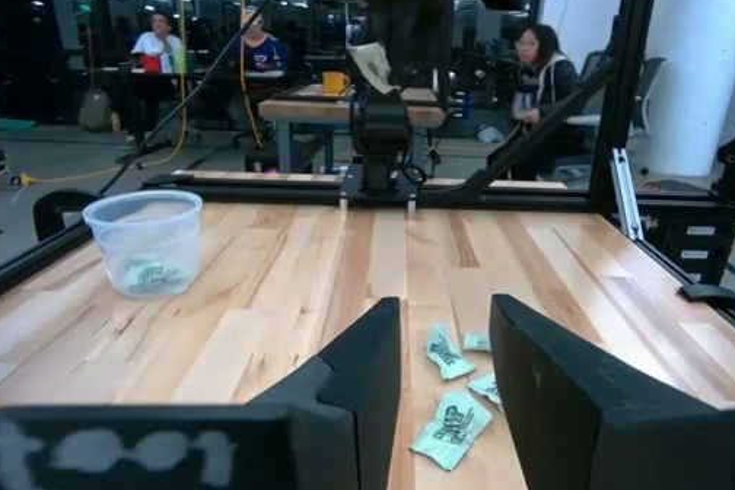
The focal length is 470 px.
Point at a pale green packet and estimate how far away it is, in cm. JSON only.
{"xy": [448, 436], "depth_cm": 31.4}
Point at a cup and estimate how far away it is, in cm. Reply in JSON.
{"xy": [337, 82], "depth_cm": 229.3}
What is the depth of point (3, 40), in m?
3.821
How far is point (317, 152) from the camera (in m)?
2.473
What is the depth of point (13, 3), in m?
3.774
